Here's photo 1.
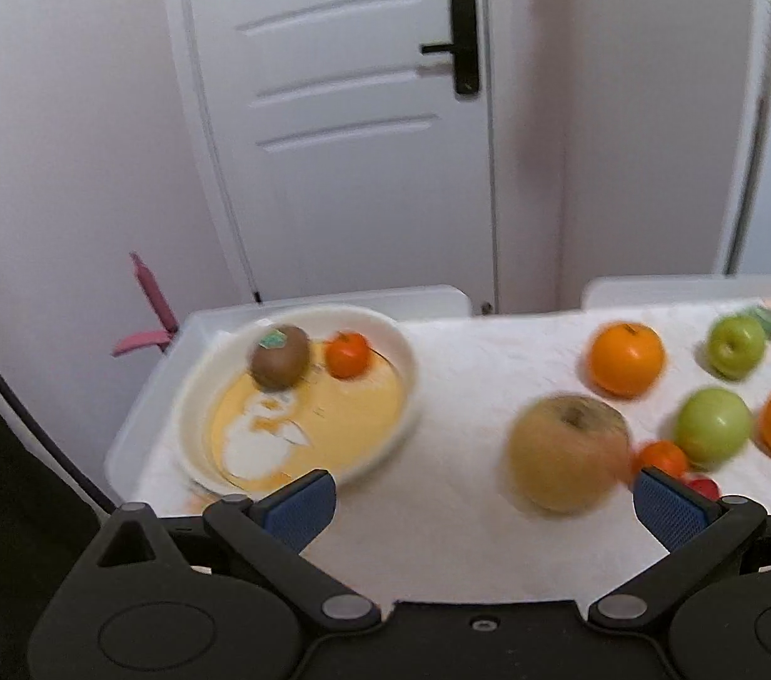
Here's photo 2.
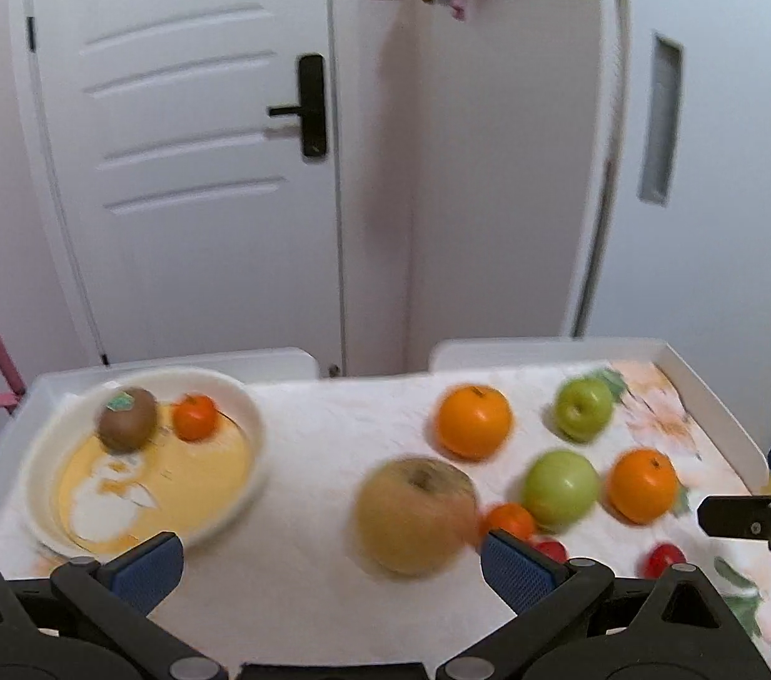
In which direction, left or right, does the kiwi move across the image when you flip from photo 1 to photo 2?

left

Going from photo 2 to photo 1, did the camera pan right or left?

left

